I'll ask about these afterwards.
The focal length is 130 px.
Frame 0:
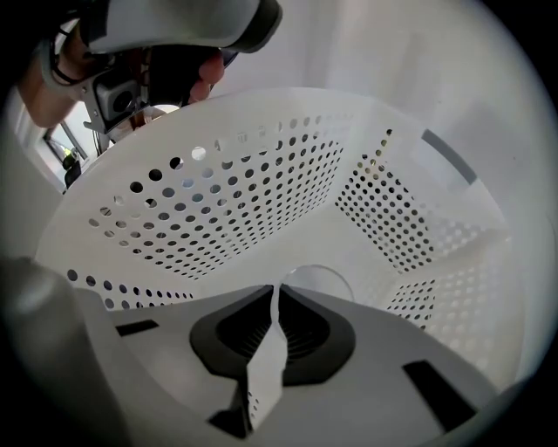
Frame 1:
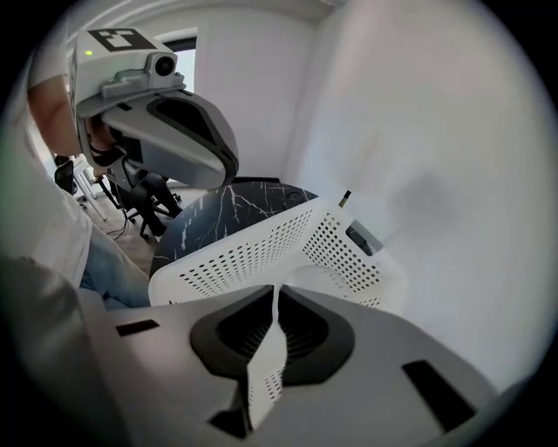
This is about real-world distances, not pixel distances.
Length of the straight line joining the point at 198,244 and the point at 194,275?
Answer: ~236 mm
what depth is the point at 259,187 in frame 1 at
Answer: ~613 mm
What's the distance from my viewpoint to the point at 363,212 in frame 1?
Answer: ~551 mm
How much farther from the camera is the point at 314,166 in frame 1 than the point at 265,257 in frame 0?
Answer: 744 mm
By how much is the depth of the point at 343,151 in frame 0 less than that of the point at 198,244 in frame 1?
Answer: 219 mm
